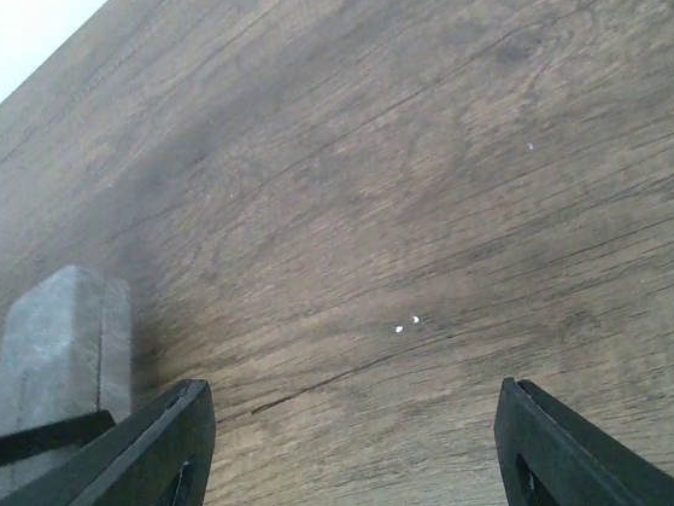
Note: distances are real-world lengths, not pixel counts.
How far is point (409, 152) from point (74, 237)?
0.27 m

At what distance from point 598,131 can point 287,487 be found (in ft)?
0.62

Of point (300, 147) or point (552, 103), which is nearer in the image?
point (552, 103)

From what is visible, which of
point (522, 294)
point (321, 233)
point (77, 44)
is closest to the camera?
point (522, 294)

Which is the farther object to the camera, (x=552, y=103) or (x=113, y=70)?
(x=113, y=70)

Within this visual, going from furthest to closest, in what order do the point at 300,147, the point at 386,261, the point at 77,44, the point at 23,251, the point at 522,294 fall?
1. the point at 77,44
2. the point at 23,251
3. the point at 300,147
4. the point at 386,261
5. the point at 522,294

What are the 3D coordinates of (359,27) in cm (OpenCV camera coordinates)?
(1.2, -12.2, 24.9)

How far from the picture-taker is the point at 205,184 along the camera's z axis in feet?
0.93

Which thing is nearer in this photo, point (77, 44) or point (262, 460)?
point (262, 460)

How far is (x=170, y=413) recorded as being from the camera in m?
0.08

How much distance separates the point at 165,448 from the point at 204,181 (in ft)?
0.73

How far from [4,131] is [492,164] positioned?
1.639 ft

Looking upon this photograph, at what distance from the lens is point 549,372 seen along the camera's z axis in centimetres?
15.9

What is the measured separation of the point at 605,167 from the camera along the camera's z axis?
165 millimetres

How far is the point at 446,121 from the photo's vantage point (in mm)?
205

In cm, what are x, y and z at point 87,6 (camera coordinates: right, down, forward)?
(-24.6, -24.3, 45.9)

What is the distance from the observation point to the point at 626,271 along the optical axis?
0.504 feet

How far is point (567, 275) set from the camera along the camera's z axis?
16.3cm

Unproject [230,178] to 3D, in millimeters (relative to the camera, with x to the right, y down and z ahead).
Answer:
(-61, -43, 272)

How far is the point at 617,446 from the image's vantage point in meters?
0.07

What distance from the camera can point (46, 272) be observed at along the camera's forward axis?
354mm

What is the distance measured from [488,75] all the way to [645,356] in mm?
126

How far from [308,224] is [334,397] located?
83mm
